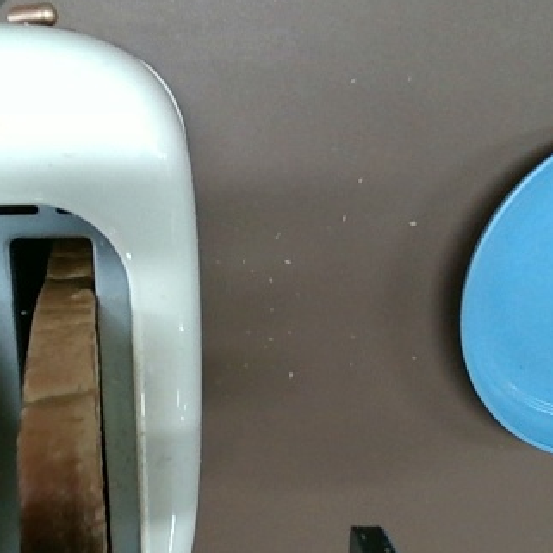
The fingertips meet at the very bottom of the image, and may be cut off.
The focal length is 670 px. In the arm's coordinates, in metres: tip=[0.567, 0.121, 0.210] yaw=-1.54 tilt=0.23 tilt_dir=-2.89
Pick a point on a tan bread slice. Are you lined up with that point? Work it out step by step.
Tan bread slice: at (62, 522)
Where the gripper would land: (156, 428)
Error right in the image ~ -0.019 m
Error up in the image ~ 0.017 m (as if seen from straight overhead; perspective puts the point's pixel below the landing spot)
Image right, in the arm's axes = (cos(yaw), sin(yaw)) = (cos(-1.54), sin(-1.54)) = (0.031, -1.000)
Image up, in the arm's axes = (-sin(yaw), cos(yaw)) = (1.000, 0.031)
Move = error right * image right + error up * image up = -0.019 * (0.031, -1.000) + 0.017 * (1.000, 0.031) = (0.016, 0.020) m
Goal = tip + move = (0.567, 0.121) + (0.016, 0.020) = (0.583, 0.141) m
Length of the move = sqrt(0.016**2 + 0.020**2) = 0.026 m
Lined up (within 0.02 m)? 0.026 >= 0.02, so no
